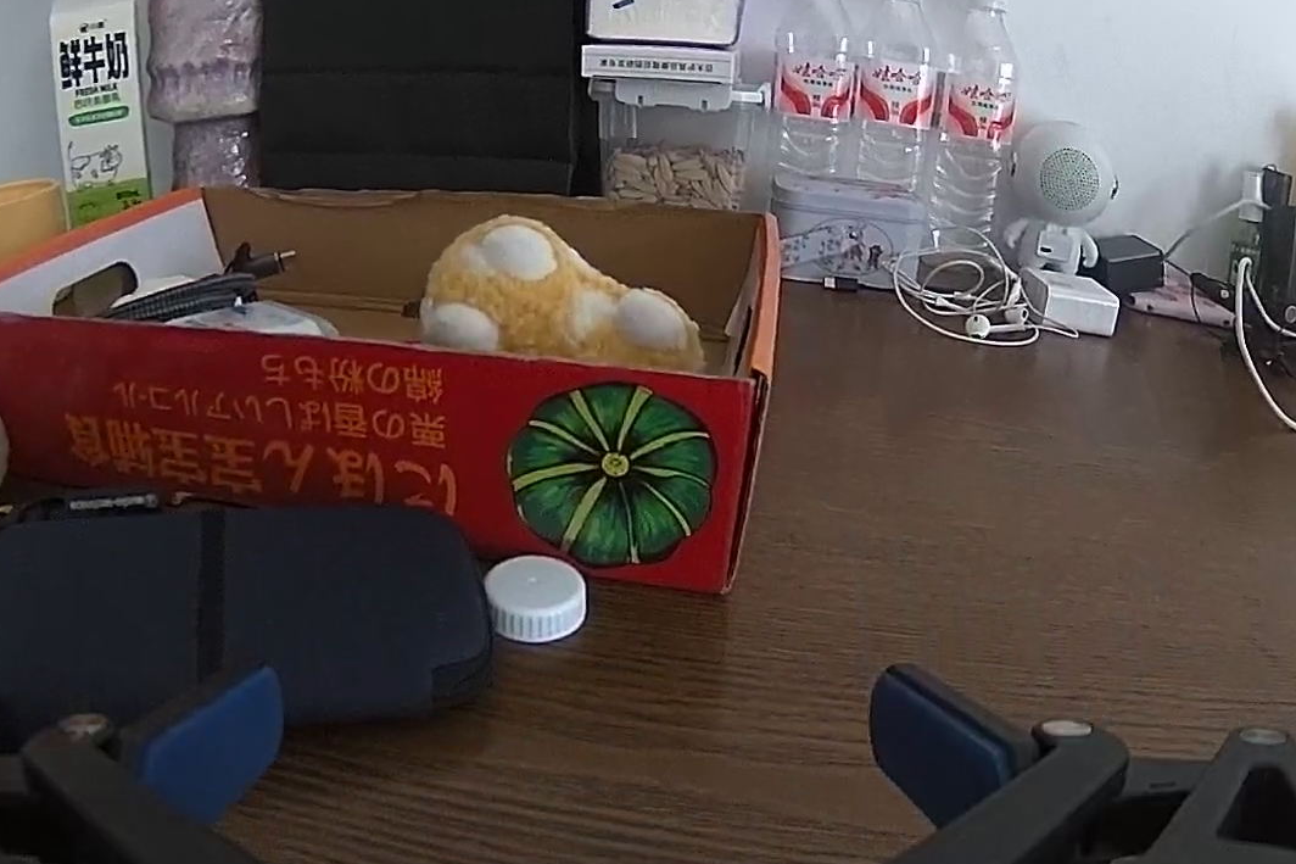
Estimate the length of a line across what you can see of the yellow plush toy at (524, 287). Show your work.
True size ~ 8.7 cm
Edges: (427, 278), (681, 303)
Size in pixels = sqrt((681 - 427)**2 + (303 - 278)**2) = 255 px
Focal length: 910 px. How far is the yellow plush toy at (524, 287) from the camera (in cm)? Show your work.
Depth = focal length * true size / size in pixels = 910 * 8.7 / 255 = 31.0 cm
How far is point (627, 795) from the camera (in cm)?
20.0
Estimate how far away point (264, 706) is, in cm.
11.4
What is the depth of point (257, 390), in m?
0.267
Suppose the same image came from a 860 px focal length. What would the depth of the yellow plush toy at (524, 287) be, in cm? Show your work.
Depth = focal length * true size / size in pixels = 860 * 8.7 / 255 = 29.3 cm
